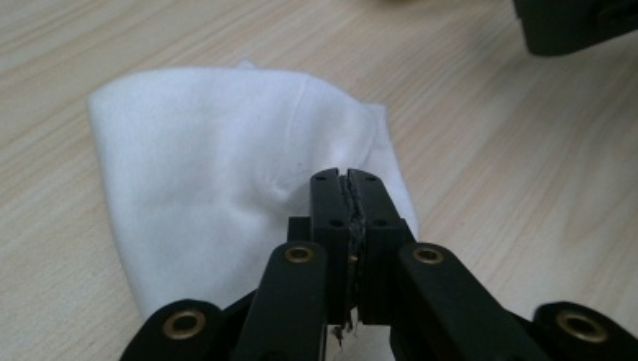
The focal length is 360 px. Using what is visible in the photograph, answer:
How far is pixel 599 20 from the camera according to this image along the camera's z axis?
12.1 cm

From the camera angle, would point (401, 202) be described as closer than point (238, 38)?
Yes

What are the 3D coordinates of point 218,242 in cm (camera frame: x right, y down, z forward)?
(-2.6, 1.6, 9.1)

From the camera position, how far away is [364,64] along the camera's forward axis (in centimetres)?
15.6

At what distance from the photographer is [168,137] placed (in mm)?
95

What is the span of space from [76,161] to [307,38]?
4.13 inches

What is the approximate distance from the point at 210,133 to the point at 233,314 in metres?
0.054

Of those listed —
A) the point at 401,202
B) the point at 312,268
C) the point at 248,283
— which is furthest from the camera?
the point at 401,202

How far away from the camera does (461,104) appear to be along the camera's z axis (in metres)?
0.152

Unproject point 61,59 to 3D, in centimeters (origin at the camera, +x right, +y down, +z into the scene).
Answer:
(-10.3, -4.8, 14.0)

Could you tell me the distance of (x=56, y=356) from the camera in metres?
0.094

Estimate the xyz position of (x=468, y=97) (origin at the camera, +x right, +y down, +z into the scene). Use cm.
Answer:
(6.4, -3.6, 15.4)

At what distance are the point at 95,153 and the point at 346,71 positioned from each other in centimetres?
10.2

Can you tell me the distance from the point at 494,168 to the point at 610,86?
0.084 m

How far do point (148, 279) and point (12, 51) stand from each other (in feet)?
0.400

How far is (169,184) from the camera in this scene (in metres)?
0.091

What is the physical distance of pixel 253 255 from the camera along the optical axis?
92 mm

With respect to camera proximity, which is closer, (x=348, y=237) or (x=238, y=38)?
(x=348, y=237)

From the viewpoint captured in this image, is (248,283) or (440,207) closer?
(248,283)

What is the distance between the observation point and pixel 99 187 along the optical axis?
0.117 m

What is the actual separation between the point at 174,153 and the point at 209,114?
0.015 meters

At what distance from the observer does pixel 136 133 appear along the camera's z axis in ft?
0.304

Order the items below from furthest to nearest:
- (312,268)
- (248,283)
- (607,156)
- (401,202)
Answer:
(607,156) > (401,202) > (248,283) > (312,268)
